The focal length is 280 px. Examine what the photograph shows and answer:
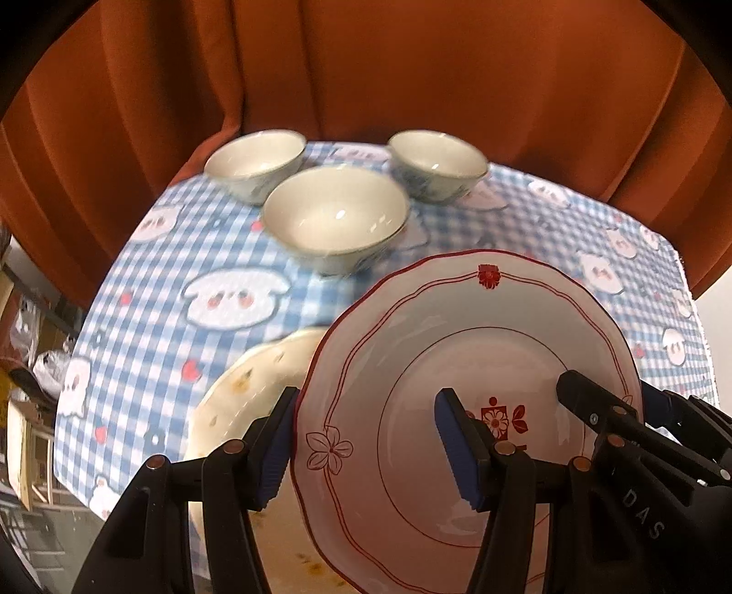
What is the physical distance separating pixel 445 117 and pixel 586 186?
321 millimetres

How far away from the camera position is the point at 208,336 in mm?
233

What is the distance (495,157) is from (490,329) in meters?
0.428

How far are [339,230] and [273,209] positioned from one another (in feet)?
0.231

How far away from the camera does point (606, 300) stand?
0.955 feet

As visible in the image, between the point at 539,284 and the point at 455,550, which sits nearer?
the point at 455,550

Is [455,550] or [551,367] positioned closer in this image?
[455,550]

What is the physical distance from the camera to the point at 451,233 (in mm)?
317

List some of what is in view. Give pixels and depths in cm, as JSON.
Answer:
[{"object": "speckled plate", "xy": [247, 389], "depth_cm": 17.2}, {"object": "red-trimmed plate", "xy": [458, 329], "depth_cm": 13.4}]

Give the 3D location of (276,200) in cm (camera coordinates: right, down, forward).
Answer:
(-8.4, -10.8, 23.0)

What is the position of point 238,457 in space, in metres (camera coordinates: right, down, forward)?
(-0.039, 0.041, 0.071)

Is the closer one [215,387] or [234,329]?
[215,387]

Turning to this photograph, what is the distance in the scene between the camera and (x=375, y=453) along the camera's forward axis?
11.2cm

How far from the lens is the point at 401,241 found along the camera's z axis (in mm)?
304

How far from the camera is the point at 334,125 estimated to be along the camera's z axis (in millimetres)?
385

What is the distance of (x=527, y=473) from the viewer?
62 mm

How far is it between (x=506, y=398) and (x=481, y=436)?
0.053 m

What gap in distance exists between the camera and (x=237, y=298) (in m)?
0.255
